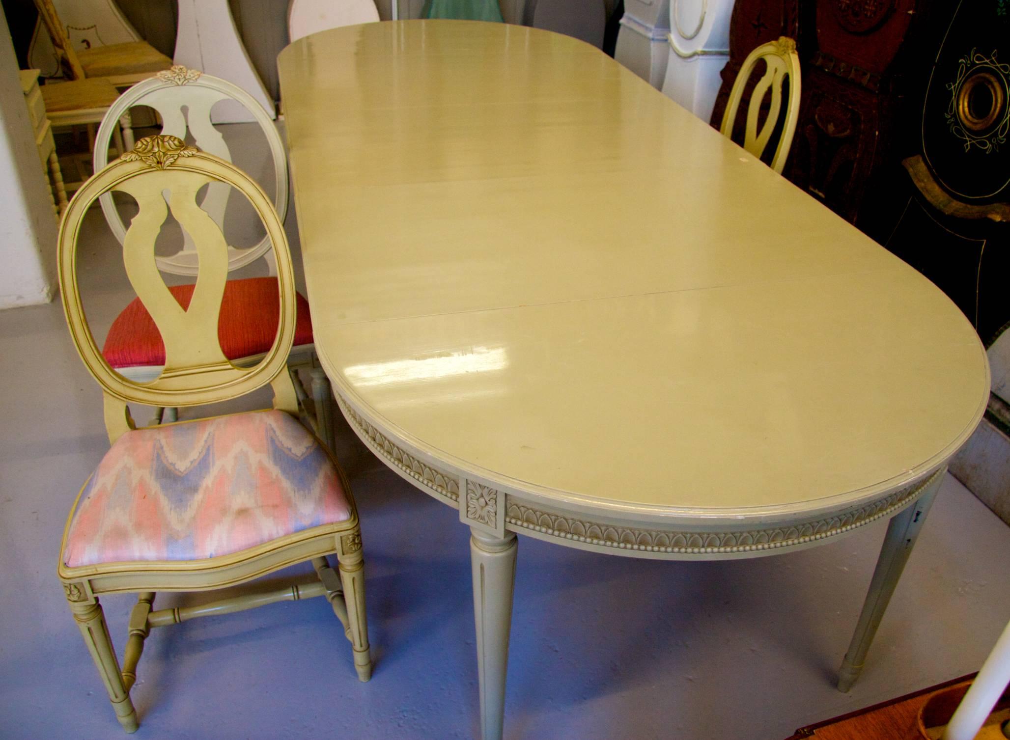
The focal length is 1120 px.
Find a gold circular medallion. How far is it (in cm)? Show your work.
Location: (980, 101)
Endpoints: (974, 130), (986, 71)
Apparent size = √((986 − 974)² + (130 − 71)²) = 60 px
Physical size ≈ 15.0 cm
Distance from the camera = focal length × physical size / apparent size = 1120 × 15.0 / 60 = 280.0 cm
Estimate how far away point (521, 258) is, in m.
2.248
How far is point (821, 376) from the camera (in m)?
1.897
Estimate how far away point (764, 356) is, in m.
1.940
